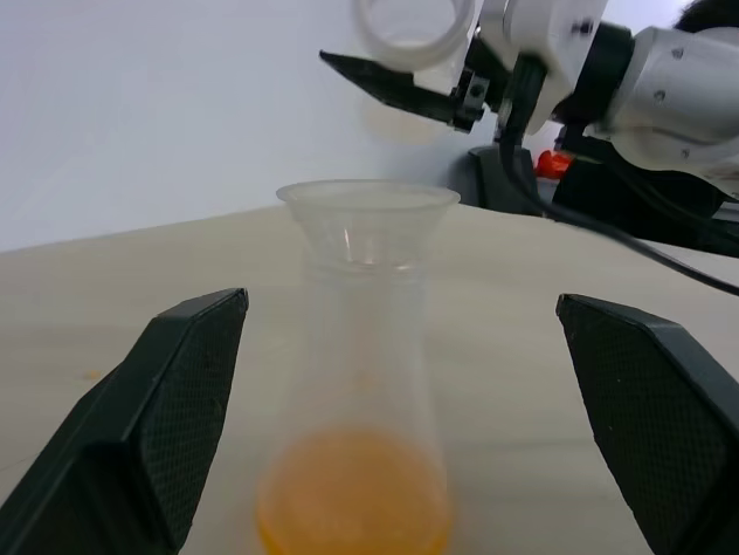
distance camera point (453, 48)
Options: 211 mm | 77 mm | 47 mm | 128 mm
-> 211 mm
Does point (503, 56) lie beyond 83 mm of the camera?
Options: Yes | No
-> Yes
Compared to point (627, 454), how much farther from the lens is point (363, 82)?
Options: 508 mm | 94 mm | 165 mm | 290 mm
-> 165 mm
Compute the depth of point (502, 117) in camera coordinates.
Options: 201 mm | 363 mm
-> 201 mm
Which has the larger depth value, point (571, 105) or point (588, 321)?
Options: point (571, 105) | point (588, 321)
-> point (571, 105)
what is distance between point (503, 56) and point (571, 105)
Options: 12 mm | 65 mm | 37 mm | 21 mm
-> 37 mm
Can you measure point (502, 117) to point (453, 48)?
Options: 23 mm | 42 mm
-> 42 mm
